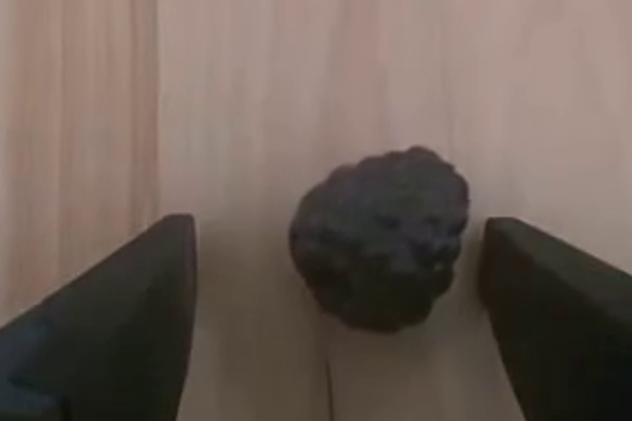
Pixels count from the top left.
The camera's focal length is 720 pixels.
With the gripper opened to 0.4 in, will the small dark lumpy berry fit between the fingers?
Answer: No.
Tell me the distance from the viewpoint to the small dark lumpy berry. Give it in inches. Leave out the unit.
Answer: 4
